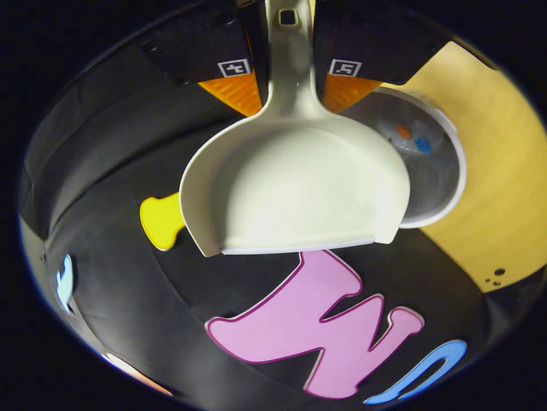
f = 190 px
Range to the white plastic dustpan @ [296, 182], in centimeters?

16.5 cm

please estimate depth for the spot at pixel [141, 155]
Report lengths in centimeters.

46.9 cm

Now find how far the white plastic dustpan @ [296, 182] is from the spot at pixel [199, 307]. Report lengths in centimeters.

28.6 cm

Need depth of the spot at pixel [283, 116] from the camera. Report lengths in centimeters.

11.8 cm

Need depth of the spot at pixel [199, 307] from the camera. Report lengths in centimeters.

25.1 cm

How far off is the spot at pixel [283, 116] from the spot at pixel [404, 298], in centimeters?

42.7 cm

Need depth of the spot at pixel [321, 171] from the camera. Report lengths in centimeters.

16.0 cm

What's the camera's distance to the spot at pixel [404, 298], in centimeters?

26.2 cm

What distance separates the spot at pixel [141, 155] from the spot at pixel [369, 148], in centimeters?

64.2 cm

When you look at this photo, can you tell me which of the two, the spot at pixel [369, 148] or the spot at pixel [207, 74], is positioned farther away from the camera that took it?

The spot at pixel [369, 148]

